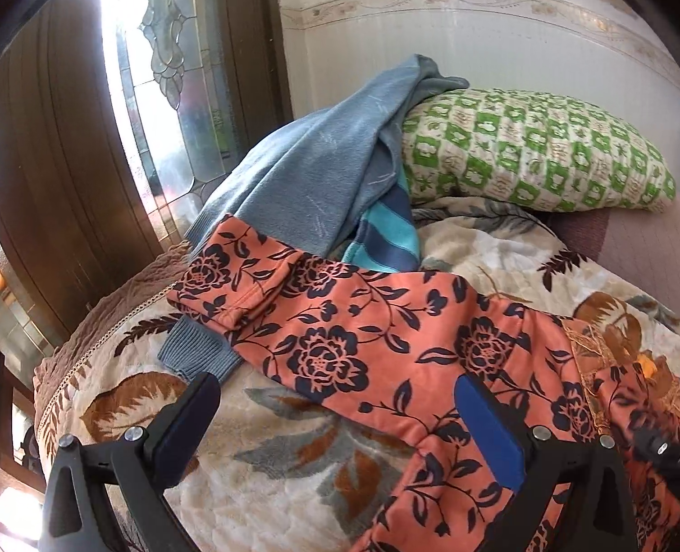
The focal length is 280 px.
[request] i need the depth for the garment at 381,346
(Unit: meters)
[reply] 0.235 meters
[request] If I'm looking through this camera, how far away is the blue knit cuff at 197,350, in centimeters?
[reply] 23.7 centimeters
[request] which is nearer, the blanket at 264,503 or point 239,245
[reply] the blanket at 264,503
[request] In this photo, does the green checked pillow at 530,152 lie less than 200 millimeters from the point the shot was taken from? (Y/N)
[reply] N
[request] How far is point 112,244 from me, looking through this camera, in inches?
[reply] 21.6 inches
